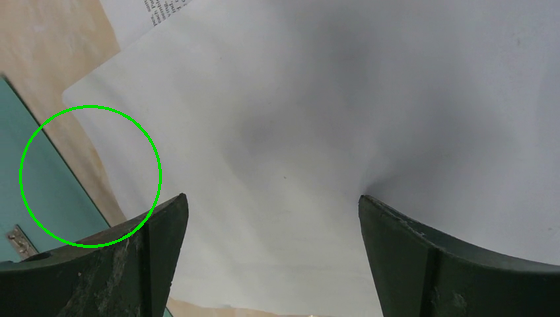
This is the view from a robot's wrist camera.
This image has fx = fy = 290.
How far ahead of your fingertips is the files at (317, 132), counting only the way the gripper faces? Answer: Still 1.1 in.
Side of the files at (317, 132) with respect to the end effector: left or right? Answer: Right, no doubt.
